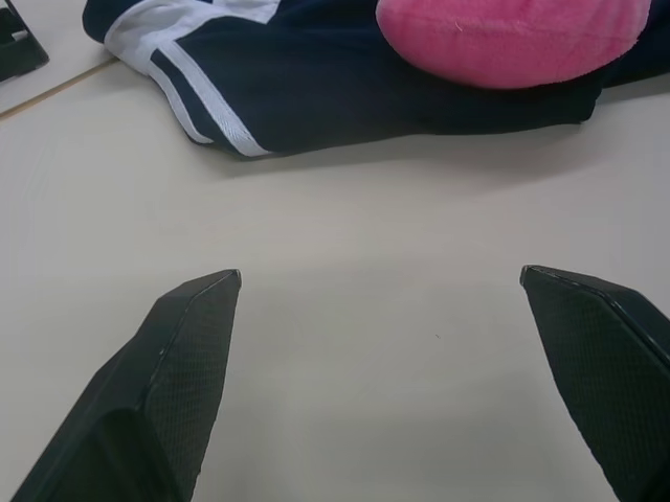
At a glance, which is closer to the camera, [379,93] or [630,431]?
[630,431]

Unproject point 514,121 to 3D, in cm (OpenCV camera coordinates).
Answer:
(7.4, -5.4, 16.9)

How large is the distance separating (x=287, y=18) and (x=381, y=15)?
9.0 cm

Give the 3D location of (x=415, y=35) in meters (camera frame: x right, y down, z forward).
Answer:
(0.031, -0.084, 0.157)

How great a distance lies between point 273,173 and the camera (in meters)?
0.193

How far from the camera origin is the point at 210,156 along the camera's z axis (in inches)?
8.25

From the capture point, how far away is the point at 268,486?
0.100 m

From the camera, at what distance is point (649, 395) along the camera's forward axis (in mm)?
61

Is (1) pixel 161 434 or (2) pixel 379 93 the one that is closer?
(1) pixel 161 434

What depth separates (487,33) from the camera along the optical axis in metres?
0.143

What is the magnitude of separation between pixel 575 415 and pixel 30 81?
35.1 cm

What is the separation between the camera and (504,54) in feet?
0.480

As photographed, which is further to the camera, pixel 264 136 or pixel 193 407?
pixel 264 136

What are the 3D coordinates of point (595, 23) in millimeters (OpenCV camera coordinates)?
(85, -75, 133)

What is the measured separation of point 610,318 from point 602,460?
0.025 m

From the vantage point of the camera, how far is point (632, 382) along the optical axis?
6.4 centimetres

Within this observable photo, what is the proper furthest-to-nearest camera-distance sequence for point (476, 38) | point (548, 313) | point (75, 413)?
1. point (476, 38)
2. point (548, 313)
3. point (75, 413)

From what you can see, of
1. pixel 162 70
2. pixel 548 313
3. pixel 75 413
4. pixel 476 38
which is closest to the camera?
pixel 75 413

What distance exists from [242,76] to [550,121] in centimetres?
14.3

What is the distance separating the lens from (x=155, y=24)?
0.238m

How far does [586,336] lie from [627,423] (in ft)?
0.052

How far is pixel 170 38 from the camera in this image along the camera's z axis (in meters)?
0.233

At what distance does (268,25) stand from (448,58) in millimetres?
118
